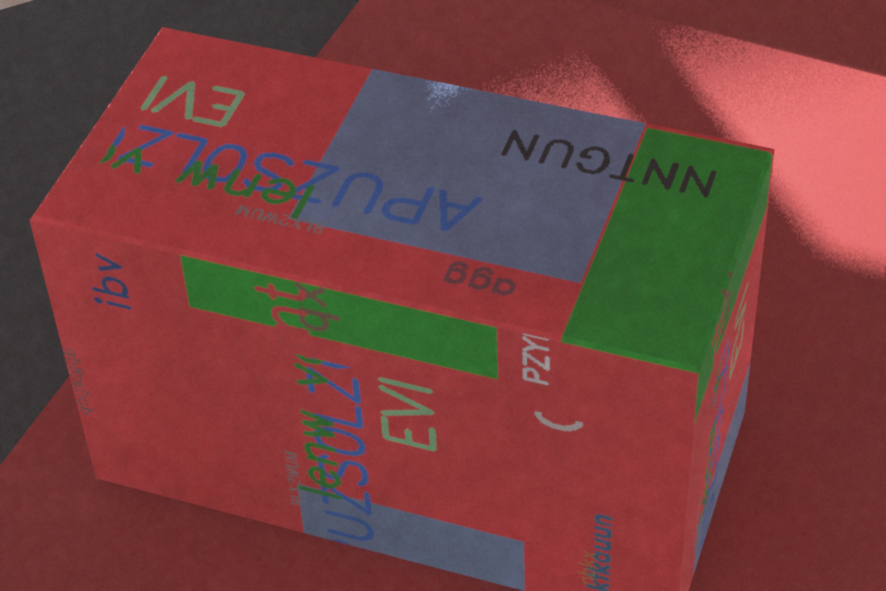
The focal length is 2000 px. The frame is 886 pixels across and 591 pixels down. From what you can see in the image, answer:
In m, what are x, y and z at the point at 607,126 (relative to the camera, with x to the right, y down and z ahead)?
(0.032, -0.033, 0.384)

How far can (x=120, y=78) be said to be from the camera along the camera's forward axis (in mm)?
543

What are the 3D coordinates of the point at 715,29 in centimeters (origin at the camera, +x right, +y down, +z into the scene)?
(2.6, -2.5, 19.1)

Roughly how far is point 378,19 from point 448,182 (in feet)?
0.554

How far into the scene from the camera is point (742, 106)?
0.505m

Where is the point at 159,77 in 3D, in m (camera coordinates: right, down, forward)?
(-0.057, -0.043, 0.399)

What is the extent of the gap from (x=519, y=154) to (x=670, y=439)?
0.063 m

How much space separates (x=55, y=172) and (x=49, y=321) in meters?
0.053

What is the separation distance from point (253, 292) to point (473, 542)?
7.2 centimetres

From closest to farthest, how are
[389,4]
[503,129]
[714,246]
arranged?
[714,246], [503,129], [389,4]

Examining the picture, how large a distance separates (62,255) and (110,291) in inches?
0.44

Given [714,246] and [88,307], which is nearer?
[714,246]

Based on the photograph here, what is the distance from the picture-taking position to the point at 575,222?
36.6cm

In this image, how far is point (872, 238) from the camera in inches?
18.56

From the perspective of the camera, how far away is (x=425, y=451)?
38.2 cm

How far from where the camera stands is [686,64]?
0.517 meters

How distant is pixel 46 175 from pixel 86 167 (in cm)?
14.0

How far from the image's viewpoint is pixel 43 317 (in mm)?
482

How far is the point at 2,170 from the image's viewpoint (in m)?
0.519

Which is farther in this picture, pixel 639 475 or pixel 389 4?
pixel 389 4

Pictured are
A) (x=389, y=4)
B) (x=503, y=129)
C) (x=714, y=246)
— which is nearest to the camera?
(x=714, y=246)

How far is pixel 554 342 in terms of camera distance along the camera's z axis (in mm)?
348

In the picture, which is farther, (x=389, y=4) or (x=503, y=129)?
(x=389, y=4)
